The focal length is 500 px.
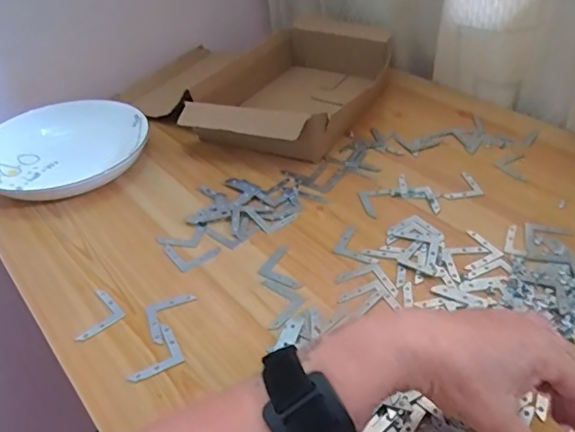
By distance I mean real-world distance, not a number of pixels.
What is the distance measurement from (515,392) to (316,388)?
108 mm

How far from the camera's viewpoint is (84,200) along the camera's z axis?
0.561 m

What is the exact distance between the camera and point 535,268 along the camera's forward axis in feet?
1.461

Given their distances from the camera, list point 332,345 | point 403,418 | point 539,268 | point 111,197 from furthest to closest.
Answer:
point 111,197, point 539,268, point 403,418, point 332,345

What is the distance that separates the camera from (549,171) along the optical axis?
572mm

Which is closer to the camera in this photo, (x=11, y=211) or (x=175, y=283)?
(x=175, y=283)

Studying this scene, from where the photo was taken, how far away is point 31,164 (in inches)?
25.21

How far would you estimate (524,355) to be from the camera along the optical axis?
25.9 cm

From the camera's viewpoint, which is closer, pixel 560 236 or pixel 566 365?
pixel 566 365

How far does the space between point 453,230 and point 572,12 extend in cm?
34.6

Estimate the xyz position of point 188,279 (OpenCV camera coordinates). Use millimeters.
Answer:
(-90, 58, 457)

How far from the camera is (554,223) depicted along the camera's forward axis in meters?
0.493

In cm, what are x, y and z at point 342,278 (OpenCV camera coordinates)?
(4.9, 5.6, 44.8)

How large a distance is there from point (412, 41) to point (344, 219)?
0.448 m

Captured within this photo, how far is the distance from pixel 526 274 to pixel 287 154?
0.936ft

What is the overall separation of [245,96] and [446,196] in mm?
387

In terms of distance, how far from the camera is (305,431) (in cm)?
24.6

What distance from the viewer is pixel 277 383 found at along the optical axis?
0.854ft

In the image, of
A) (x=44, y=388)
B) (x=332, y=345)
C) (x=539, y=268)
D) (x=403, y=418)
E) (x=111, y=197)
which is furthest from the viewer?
(x=111, y=197)

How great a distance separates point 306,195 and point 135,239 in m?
0.186

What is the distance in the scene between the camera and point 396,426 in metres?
0.333

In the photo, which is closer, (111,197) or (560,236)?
(560,236)

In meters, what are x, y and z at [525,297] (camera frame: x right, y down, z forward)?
(0.199, 0.068, 0.419)
